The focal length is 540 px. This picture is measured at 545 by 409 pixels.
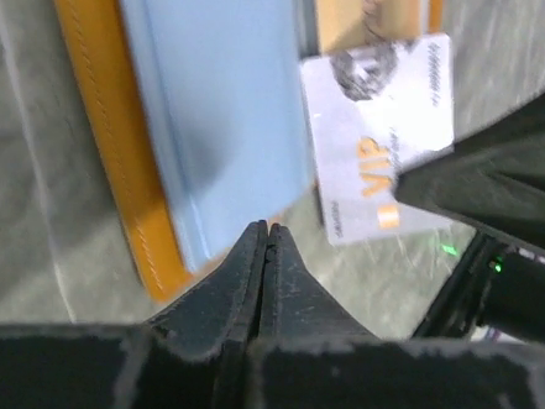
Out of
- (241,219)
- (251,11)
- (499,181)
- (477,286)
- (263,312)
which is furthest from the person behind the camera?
(477,286)

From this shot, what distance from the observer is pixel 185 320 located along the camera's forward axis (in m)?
0.08

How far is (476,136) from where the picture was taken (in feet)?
0.67

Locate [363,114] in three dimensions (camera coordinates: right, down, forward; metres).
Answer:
(0.034, -0.033, 0.195)

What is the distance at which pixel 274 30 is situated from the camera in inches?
6.55

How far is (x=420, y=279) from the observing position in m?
0.34

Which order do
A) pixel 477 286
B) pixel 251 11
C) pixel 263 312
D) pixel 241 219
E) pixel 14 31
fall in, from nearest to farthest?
pixel 263 312
pixel 14 31
pixel 251 11
pixel 241 219
pixel 477 286

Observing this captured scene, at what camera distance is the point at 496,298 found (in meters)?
0.40

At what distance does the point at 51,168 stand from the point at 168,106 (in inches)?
1.34

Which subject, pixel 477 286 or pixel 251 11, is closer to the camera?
pixel 251 11

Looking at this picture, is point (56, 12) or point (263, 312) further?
point (56, 12)

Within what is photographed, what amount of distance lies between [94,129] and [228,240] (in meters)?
0.06

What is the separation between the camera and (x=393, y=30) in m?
0.20

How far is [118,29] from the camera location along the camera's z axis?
12.9 centimetres

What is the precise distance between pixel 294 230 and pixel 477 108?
176 millimetres

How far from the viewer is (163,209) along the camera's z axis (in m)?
0.16

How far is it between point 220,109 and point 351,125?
58 millimetres

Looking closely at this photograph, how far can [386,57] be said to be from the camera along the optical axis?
18.4 cm

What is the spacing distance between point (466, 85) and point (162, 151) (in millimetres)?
220

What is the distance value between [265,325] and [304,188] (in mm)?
128

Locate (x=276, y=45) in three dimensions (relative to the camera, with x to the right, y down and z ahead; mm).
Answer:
(1, -51, 169)

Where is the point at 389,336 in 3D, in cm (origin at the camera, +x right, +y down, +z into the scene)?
(7.3, 8.2, 33.4)
